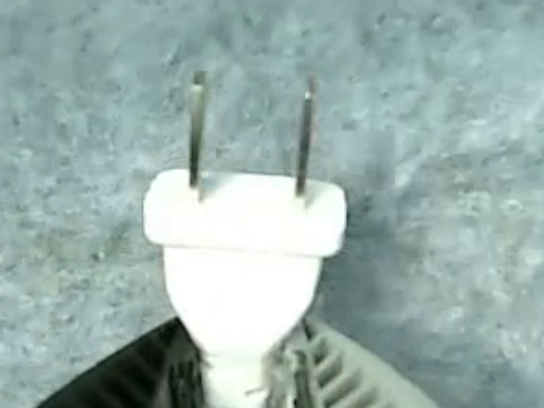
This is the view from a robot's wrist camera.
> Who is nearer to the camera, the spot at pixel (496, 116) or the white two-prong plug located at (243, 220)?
The white two-prong plug located at (243, 220)
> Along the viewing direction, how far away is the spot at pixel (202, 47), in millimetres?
124 millimetres
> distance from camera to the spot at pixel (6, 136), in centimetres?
12.8 centimetres
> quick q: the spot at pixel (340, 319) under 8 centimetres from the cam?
No
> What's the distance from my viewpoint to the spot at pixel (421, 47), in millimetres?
124 millimetres
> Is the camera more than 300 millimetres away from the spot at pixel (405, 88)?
No
